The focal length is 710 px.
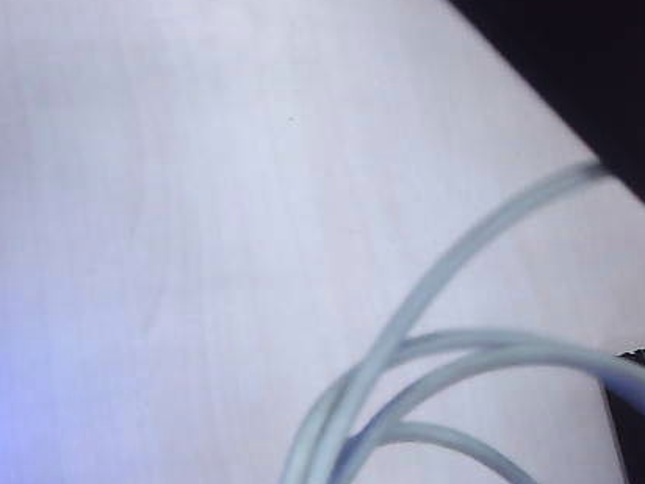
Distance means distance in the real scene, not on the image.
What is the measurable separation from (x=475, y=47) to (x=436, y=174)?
9.3cm

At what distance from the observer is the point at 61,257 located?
0.34 metres

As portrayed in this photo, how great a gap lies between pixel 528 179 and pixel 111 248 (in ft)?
0.76

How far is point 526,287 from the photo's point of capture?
0.39 meters

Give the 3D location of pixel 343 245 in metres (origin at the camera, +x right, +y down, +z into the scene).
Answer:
(0.011, 0.002, 0.372)

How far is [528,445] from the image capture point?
35.3 centimetres

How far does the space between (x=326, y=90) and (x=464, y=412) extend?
19.1 centimetres

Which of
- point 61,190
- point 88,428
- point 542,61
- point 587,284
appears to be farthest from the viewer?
point 587,284

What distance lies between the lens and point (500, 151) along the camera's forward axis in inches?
16.28

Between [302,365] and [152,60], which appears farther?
[152,60]

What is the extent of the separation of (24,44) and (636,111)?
0.35 m

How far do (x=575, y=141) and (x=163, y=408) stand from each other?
0.28m

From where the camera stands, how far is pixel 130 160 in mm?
365

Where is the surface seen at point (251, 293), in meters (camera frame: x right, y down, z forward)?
(-0.035, 0.026, 0.352)

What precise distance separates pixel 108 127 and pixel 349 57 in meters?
0.14

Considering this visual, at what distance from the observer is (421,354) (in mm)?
356

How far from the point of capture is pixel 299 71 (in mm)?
404

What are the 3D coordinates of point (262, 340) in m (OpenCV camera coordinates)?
(-0.029, 0.048, 0.345)

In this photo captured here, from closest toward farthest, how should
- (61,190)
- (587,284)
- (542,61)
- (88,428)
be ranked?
(542,61), (88,428), (61,190), (587,284)

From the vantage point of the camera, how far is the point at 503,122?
42.1cm

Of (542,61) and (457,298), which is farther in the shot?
(457,298)

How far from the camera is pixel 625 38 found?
99 millimetres

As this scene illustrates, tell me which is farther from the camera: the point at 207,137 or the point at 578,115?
the point at 207,137
